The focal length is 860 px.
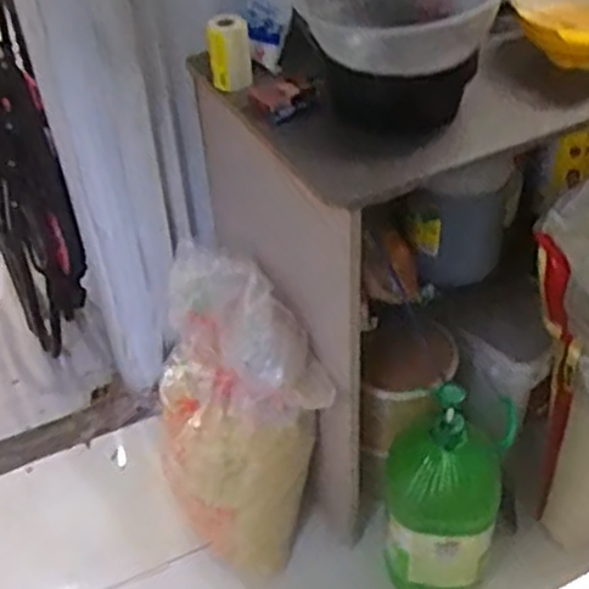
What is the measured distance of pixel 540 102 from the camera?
1341 mm

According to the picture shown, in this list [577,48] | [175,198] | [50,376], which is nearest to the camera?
[577,48]

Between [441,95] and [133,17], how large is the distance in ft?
1.73

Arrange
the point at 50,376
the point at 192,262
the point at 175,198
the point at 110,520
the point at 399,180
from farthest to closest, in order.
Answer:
the point at 50,376, the point at 110,520, the point at 175,198, the point at 192,262, the point at 399,180

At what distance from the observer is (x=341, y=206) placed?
1.16m

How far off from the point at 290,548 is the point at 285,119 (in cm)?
78.9

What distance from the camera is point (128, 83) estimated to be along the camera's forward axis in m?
1.50

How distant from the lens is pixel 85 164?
185.5cm

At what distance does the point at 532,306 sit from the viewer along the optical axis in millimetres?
1549

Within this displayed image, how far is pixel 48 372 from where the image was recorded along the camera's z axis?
2165 millimetres

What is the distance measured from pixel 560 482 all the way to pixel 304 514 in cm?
49.4

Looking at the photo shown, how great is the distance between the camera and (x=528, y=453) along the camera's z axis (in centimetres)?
171.9

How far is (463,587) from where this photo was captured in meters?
1.46

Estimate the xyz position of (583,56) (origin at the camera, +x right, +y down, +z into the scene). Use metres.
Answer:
(0.446, -0.366, 1.334)

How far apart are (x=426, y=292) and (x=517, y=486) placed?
53.2 cm

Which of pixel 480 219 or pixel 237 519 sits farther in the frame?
pixel 237 519

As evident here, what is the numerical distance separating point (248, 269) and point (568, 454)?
70.0cm

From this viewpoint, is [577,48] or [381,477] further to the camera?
[381,477]

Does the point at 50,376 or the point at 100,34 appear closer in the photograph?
the point at 100,34

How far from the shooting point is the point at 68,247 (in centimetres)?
204.7

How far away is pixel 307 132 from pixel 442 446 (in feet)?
1.76

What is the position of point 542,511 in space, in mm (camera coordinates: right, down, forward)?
(500, 438, 1695)

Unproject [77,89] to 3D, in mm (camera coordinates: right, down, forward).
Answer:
(-414, -390, 1685)
